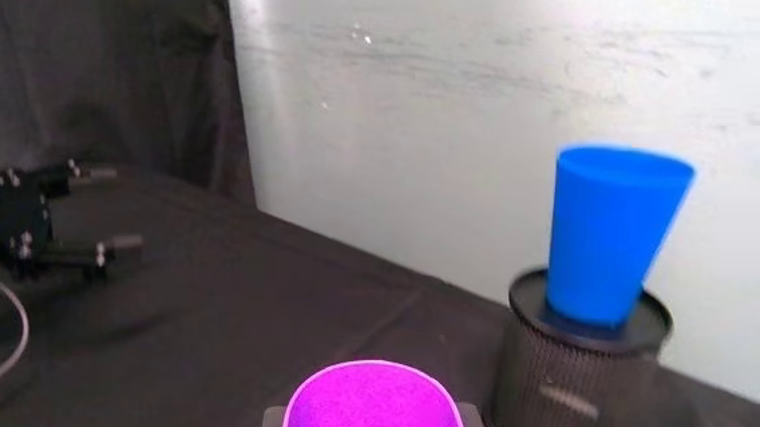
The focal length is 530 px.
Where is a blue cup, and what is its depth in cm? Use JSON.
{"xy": [618, 194], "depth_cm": 24.0}
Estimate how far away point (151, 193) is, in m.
0.713
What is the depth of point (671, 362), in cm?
68.9
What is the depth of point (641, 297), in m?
0.303
